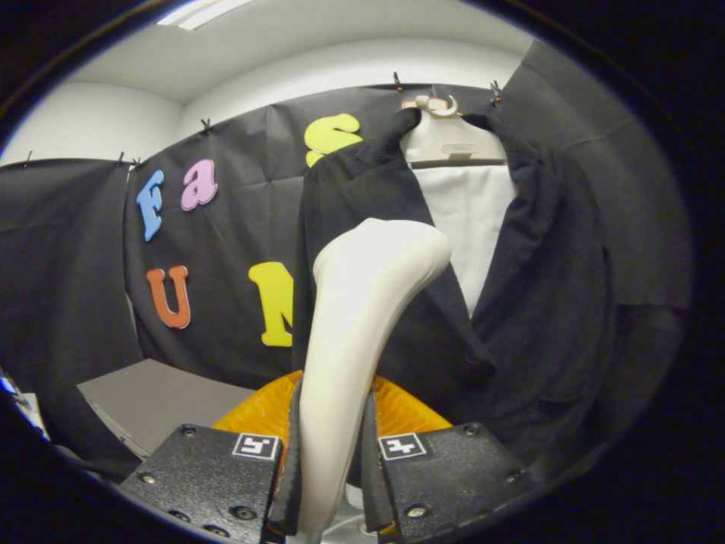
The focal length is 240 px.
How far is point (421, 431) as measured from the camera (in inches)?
2.92

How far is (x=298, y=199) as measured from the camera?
68.3 cm

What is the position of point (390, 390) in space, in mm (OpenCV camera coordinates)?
(16, 69, 111)

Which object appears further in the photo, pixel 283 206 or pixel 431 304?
pixel 283 206

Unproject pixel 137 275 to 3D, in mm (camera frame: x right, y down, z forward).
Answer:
(-1074, 13, 789)

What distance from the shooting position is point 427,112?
268mm

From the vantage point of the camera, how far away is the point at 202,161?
2.350 ft

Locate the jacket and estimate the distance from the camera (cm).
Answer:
[526,288], 21.7 cm

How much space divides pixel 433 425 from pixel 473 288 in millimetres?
192

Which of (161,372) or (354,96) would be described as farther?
(354,96)

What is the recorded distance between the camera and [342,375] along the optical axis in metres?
0.105

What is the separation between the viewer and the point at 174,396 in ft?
1.133

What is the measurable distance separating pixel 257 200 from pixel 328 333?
28.69 inches

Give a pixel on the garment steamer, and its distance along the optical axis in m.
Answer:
[366, 317], 0.119 m

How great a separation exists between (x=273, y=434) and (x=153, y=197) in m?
1.239

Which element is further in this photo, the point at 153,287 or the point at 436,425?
the point at 153,287

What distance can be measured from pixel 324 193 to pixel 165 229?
923mm

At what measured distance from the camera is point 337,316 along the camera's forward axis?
120mm

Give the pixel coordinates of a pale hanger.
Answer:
[449, 139]

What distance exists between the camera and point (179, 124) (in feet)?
3.652
